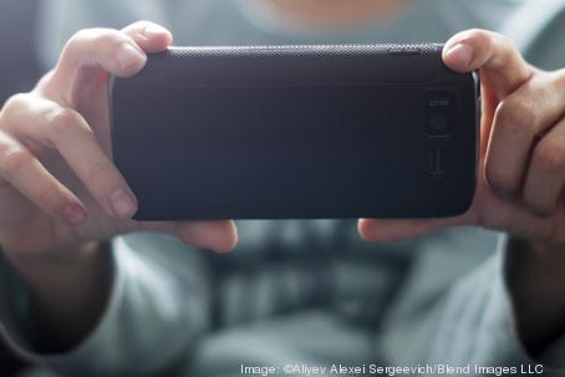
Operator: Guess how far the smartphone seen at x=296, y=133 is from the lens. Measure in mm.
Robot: 391 millimeters
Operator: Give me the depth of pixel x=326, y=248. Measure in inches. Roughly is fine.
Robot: 20 inches
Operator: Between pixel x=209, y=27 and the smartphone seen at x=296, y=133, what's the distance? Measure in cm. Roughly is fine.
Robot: 16 centimeters
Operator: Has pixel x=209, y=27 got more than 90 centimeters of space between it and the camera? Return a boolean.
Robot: False
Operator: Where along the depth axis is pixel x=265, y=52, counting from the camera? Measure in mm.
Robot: 382 millimeters
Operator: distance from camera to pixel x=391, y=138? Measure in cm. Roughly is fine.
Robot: 39 centimeters
